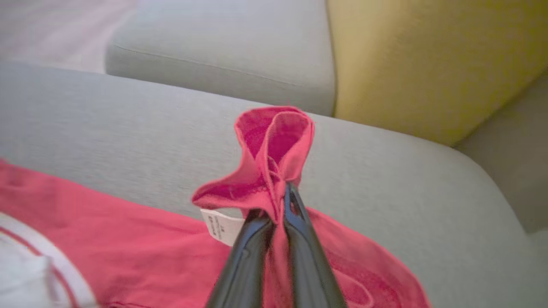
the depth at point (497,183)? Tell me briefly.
Maybe 35.4 cm.

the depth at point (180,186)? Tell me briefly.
Maybe 24.3 cm.

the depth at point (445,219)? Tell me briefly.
Maybe 26.1 cm.

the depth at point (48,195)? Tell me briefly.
Maybe 19.7 cm.

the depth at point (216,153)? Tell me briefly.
Maybe 27.9 cm.

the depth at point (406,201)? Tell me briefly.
Maybe 26.8 cm.

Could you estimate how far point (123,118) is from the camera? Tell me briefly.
30.5 cm from the camera.

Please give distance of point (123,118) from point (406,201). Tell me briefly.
Close to 40.8 cm.

